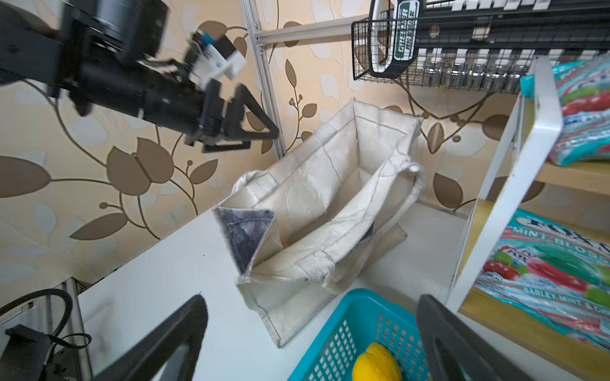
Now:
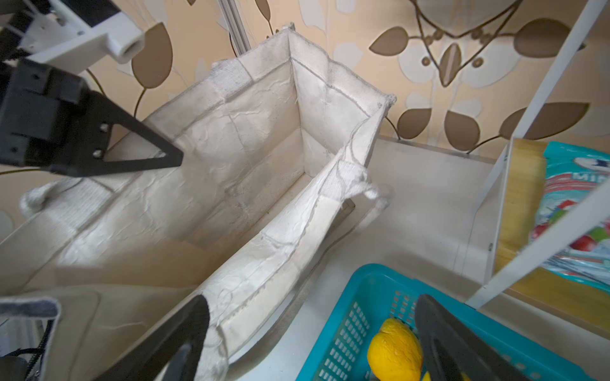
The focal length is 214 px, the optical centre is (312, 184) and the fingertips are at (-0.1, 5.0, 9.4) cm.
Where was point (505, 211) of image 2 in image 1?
[465, 250]
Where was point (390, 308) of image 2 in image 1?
[374, 333]
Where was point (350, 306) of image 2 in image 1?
[340, 322]
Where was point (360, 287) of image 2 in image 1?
[350, 307]
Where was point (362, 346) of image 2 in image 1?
[347, 368]
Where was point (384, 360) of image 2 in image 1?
[366, 375]
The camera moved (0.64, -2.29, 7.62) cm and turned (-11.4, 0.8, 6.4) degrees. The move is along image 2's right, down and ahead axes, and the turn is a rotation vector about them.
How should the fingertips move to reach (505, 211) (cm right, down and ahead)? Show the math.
In image 1: (465, 250)
Lens distortion: small
With the camera's turn undone = (465, 250) rotated by (11.4, -0.8, -6.4) degrees = (460, 189)
Parallax in x = 460 - 505 = -45 px
Pixels from centre = 460 - 312 = 148 px
Depth = (focal length * move right - pixels from centre * move ahead) / parallax = (214 * 0.64 - 148 * 7.62) / (-45) = (136.96 - 1127.76) / (-45) = -990.8 / (-45) = 22.0 cm
Right of the camera: about 19.8 cm
Down from the camera: about 2.6 cm
From the fingertips = (right, down, depth) - fingertips = (19.8, 2.6, 22.0) - (-0.1, 5.0, 9.4) = (19.9, -2.4, 12.6) cm
Would closing now pinch that exact spot? no
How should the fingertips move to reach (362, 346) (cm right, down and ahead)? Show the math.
In image 1: (347, 368)
Lens distortion: small
With the camera's turn undone = (347, 368) rotated by (11.4, -0.8, -6.4) degrees = (355, 300)
Parallax in y = 300 - 346 = -46 px
Pixels from centre = 300 - 184 = 116 px
Depth = (focal length * move down - pixels from centre * move ahead) / parallax = (214 * (-2.29) - 116 * 7.62) / (-46) = (-490.06 - 883.92) / (-46) = -1373.98 / (-46) = 29.9 cm
Right of the camera: about 6.9 cm
Down from the camera: about 21.2 cm
From the fingertips = (right, down, depth) - fingertips = (6.9, 21.2, 29.9) - (-0.1, 5.0, 9.4) = (7.0, 16.2, 20.5) cm
Would closing now pinch that exact spot? no
